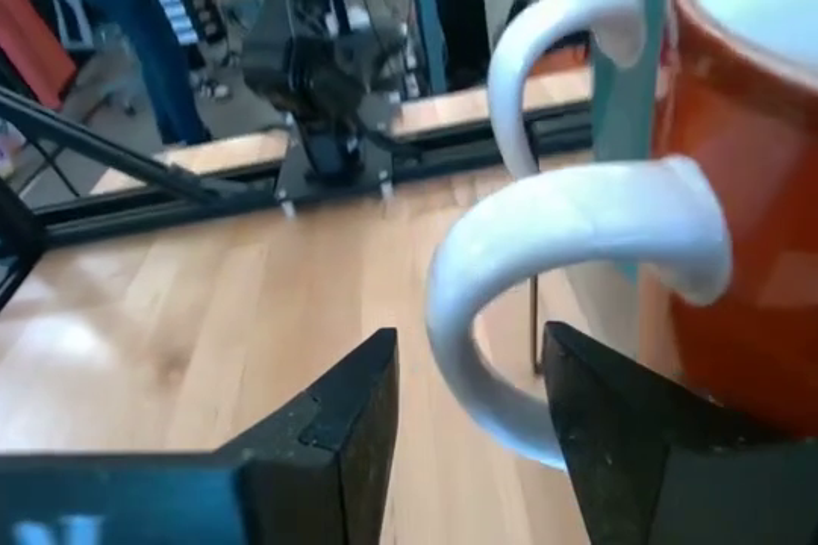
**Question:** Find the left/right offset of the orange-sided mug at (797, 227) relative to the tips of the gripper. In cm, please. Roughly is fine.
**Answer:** Maybe 3 cm to the right.

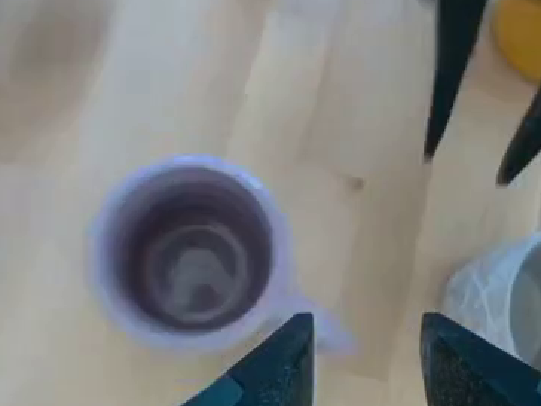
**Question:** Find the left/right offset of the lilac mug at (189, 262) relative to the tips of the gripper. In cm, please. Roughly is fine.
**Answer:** Maybe 9 cm to the left.

